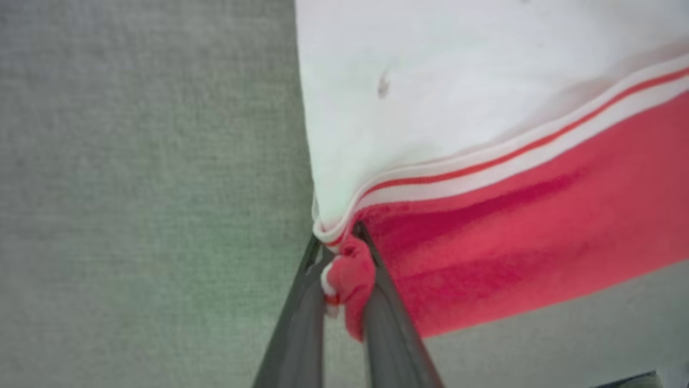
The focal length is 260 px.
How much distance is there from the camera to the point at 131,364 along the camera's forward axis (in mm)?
115

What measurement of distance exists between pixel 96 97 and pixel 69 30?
0.02m

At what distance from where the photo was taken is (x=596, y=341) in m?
0.14

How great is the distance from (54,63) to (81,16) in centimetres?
1.8

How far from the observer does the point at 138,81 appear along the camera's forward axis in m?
0.08

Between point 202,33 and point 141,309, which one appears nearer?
point 202,33

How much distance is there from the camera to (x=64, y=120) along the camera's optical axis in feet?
0.28

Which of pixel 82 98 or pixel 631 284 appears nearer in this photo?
pixel 82 98

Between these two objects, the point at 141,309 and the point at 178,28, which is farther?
the point at 141,309

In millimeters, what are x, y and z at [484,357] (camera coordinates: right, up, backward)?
(73, -90, -133)

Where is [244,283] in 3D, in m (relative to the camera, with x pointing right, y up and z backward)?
(-0.039, -0.040, -0.104)

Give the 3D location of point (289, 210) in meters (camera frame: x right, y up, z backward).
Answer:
(-0.019, -0.010, -0.097)

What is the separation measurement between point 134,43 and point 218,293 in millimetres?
92

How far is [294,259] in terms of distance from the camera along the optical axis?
10.3cm

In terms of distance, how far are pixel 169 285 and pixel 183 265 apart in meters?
0.01

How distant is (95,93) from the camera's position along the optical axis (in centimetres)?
8.2

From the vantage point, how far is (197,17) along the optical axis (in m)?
0.08

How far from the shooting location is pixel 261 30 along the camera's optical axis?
0.08m

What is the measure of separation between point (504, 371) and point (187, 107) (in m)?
0.20

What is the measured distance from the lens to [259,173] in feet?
0.30
